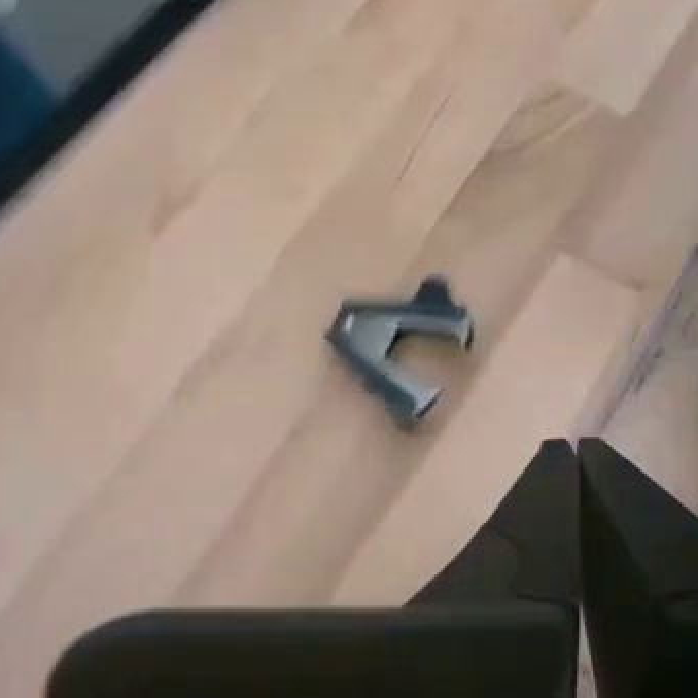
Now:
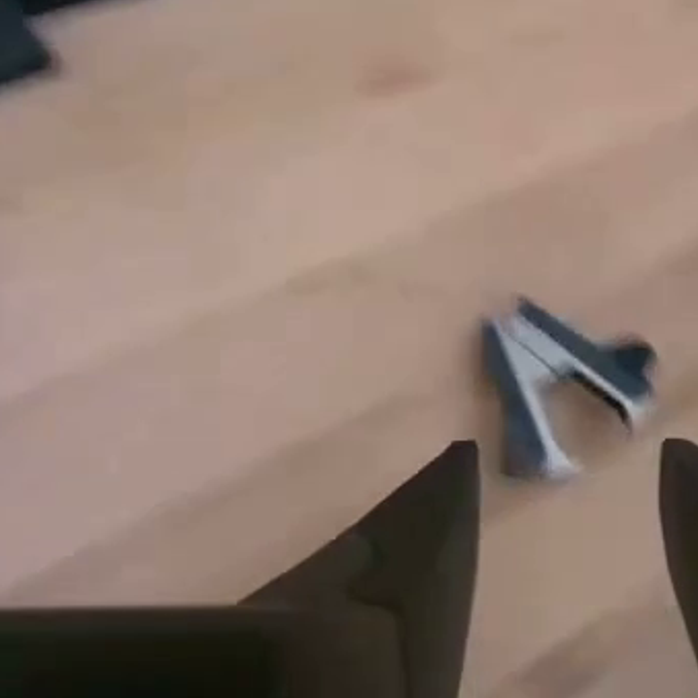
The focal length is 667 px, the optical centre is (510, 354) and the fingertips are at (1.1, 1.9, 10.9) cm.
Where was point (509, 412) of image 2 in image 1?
[375, 385]
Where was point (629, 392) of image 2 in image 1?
[450, 318]
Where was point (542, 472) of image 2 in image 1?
[419, 412]
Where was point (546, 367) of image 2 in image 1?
[386, 340]
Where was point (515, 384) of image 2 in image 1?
[369, 365]
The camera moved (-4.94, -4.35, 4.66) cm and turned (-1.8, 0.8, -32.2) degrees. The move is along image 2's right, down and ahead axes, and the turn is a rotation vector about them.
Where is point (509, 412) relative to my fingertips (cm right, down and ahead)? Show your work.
Match in image 1: (375, 385)
Lens distortion: small
With the camera's turn undone = (375, 385) rotated by (1.8, -0.8, 32.2) degrees = (376, 286)
Parallax in x = 376 - 509 = -133 px
Pixels from centre = 376 - 510 = -134 px
Depth = (focal length * move right - pixels from centre * move ahead) / parallax = (667 * (-4.94) - (-134) * 4.66) / (-133) = (-3294.98 - (-624.44)) / (-133) = -2670.54 / (-133) = 20.1 cm
Right of the camera = (x - centre x) * depth / focal length = (509 - 510) * 20.1 / 667 = 0.0 cm
Down from the camera = (y - centre y) * depth / focal length = (412 - 354) * 20.1 / 667 = 1.7 cm
From the fingertips = (right, down, depth) - fingertips = (0.0, 1.7, 20.1) - (1.1, 1.9, 10.9) = (-1.1, -0.2, 9.2) cm
Is that point where the fingertips would close? no
